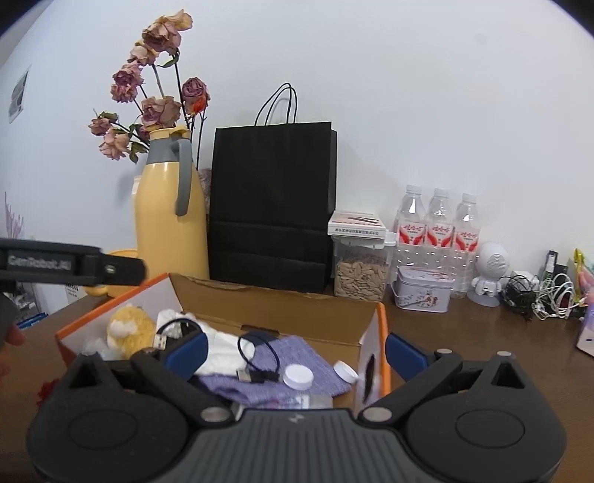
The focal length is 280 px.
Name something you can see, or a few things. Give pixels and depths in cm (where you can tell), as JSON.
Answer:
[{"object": "purple cloth", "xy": [293, 356], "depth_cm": 29.0}, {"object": "black USB cable", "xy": [256, 358]}, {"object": "box", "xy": [274, 305], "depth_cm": 37.8}]

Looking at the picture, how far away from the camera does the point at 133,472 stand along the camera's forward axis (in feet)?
0.109

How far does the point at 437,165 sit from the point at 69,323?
0.786 metres

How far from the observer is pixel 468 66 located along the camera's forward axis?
0.413 metres

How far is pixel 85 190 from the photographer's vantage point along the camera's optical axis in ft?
2.586

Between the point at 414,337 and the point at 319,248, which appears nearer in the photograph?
the point at 414,337

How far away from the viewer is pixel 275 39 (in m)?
0.503

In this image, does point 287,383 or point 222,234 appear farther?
point 222,234

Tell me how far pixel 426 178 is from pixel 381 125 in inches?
5.94

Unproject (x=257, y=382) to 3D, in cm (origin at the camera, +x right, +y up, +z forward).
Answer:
(-3.6, -10.2, 22.9)

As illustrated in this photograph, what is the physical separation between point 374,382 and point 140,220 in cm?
44.5

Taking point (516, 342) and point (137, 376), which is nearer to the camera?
point (137, 376)

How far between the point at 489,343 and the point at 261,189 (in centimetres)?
49.8

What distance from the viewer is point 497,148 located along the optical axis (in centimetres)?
45.9

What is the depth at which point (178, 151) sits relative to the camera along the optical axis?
1.359ft

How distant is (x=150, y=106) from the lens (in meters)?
0.402

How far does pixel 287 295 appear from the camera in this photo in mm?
368

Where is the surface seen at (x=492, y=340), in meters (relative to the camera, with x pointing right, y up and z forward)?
(0.325, -0.121, 0.366)
